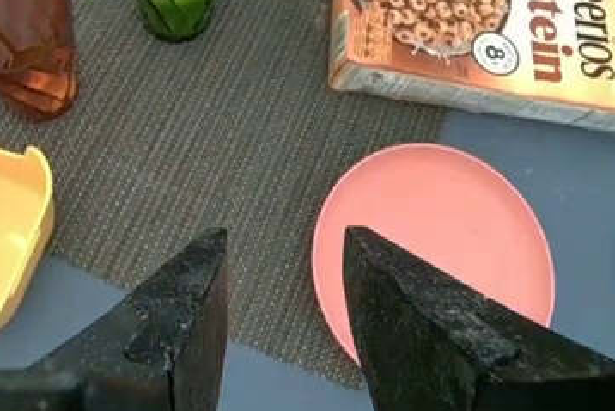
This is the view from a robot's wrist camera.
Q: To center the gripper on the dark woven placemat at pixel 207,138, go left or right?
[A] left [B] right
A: A
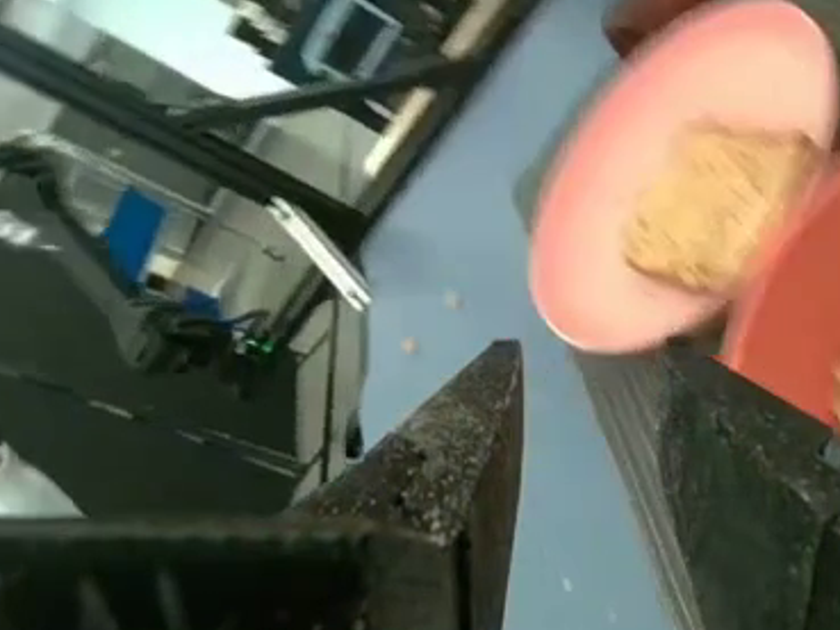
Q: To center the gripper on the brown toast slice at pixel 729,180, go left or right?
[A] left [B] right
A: B
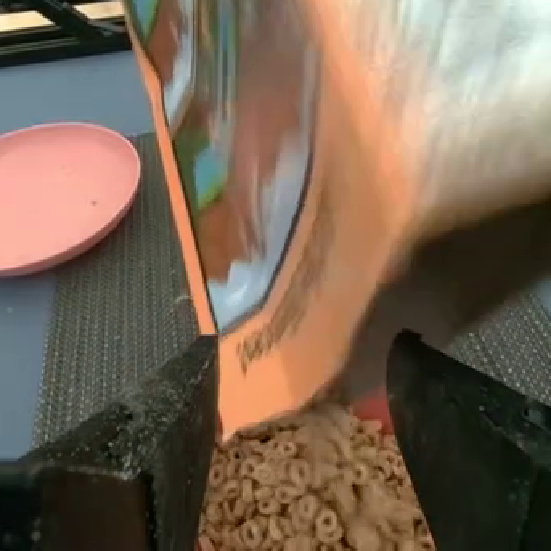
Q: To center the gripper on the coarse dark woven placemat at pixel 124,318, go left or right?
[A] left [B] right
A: A
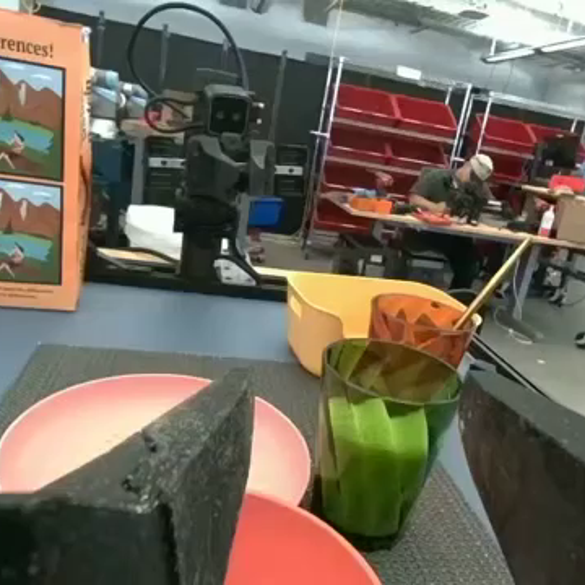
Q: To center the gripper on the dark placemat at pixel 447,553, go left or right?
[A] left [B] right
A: B
